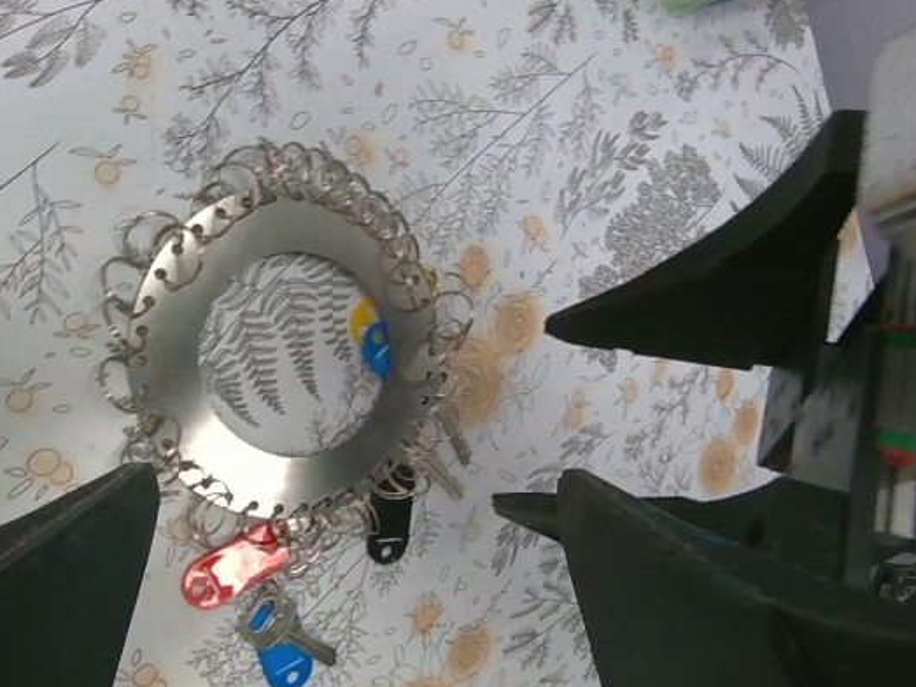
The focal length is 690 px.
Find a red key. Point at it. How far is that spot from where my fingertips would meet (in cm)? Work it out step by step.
Where the fingertips would meet: pixel (354, 483), depth ≈ 14.9 cm
Red key: pixel (240, 565), depth ≈ 28.7 cm
Ahead = object depth - fingertip depth = 28.7 - 14.9 = 13.8 cm
Right of the fingertips ≈ -4.9 cm
Down from the fingertips ≈ 5.1 cm
Distance = √(ahead² + right² + down²) = √(13.8² + (-4.9)² + 5.1²) = 15.5 cm
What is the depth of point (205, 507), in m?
0.28
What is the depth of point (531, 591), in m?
0.38
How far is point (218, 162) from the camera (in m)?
0.27
